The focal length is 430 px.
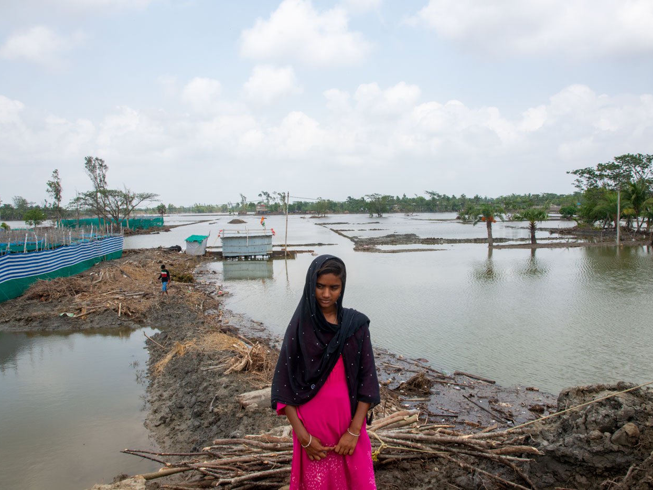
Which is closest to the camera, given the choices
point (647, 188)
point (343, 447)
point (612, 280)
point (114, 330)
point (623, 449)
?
point (343, 447)

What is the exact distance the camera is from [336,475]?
2086mm

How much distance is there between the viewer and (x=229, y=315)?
1151 centimetres

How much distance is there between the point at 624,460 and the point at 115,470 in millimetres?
4344

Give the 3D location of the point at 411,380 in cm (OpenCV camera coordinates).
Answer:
(120, 192, 614)

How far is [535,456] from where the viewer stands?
3.00 meters

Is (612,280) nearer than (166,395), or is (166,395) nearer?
(166,395)

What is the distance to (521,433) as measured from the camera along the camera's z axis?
11.1 feet

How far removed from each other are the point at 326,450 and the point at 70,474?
11.8ft

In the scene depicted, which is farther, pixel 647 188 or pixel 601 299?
pixel 647 188

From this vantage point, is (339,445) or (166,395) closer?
(339,445)

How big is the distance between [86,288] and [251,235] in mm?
13049

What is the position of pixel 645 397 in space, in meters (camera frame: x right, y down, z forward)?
(2.26, 1.08, 3.06)

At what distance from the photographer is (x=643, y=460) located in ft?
8.75

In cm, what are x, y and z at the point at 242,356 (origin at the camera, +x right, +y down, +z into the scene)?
(-128, 169, 658)

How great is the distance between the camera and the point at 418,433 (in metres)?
3.30

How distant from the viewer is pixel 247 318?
11.2 m

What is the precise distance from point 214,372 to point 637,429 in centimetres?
508

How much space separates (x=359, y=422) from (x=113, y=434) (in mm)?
4222

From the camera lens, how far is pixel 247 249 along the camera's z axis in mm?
24820

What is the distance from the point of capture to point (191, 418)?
5.13 m

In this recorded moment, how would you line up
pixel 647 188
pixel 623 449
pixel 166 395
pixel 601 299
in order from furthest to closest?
pixel 647 188 > pixel 601 299 > pixel 166 395 > pixel 623 449

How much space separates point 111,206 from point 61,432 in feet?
164
